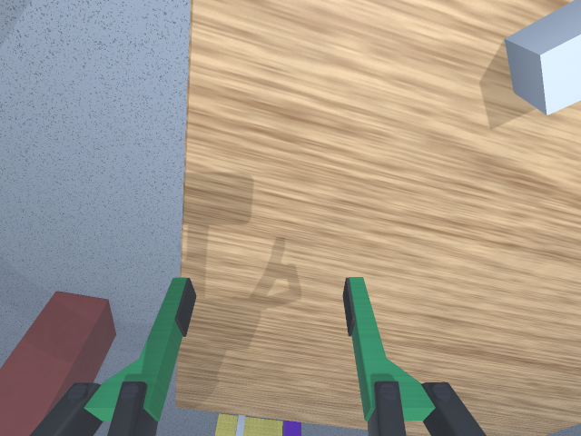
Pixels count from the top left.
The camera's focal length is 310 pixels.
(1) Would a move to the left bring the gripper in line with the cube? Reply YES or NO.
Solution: NO
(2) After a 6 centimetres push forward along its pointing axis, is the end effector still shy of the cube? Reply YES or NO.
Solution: YES
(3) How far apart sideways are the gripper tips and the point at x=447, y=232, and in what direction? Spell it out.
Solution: right: fifteen centimetres
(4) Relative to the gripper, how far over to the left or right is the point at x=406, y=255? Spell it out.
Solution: right: twelve centimetres
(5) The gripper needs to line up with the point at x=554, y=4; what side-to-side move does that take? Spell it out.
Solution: right: sixteen centimetres
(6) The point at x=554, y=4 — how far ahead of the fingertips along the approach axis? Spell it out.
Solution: thirteen centimetres
